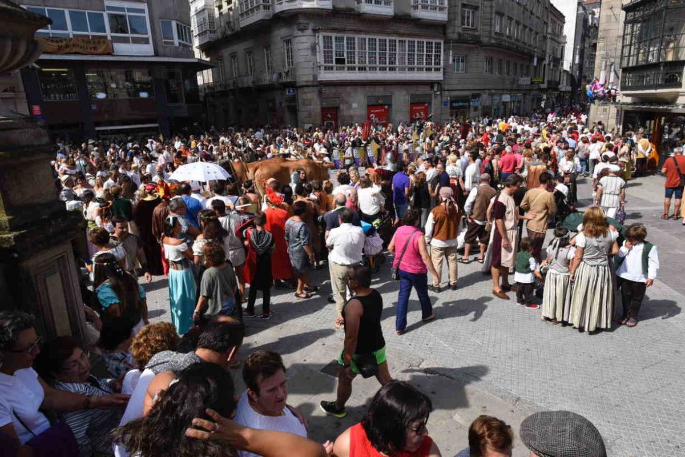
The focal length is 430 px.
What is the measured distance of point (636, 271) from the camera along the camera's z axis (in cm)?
555

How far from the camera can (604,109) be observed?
22000 millimetres

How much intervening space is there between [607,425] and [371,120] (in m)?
29.1

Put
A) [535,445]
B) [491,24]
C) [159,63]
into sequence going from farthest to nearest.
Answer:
1. [491,24]
2. [159,63]
3. [535,445]

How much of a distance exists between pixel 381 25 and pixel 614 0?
14.8 m

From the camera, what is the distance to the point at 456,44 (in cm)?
3591

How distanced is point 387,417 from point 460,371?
9.98ft

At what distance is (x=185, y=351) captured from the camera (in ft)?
13.6

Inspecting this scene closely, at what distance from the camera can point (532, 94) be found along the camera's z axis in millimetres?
51688

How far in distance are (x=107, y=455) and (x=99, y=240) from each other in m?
2.62

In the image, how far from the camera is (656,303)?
6.37m

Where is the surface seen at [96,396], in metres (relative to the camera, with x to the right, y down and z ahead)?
(-1.58, 1.08, 2.76)

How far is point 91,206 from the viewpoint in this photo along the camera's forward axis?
7652 millimetres

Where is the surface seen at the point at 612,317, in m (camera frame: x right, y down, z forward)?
(3.52, 1.16, 5.61)

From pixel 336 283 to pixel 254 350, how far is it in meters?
1.38

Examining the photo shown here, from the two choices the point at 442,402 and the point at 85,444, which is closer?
the point at 85,444

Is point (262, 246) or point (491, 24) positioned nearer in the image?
point (262, 246)

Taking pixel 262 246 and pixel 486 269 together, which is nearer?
pixel 262 246

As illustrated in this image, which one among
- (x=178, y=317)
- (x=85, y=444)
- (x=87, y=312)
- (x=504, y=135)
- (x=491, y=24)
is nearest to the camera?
(x=85, y=444)

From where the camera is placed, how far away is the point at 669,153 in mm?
17328

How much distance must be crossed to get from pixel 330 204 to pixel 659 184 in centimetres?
1246

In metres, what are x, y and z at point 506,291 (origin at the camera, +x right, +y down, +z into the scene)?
(2.64, 1.00, 6.91)

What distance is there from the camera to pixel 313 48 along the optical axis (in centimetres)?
2848
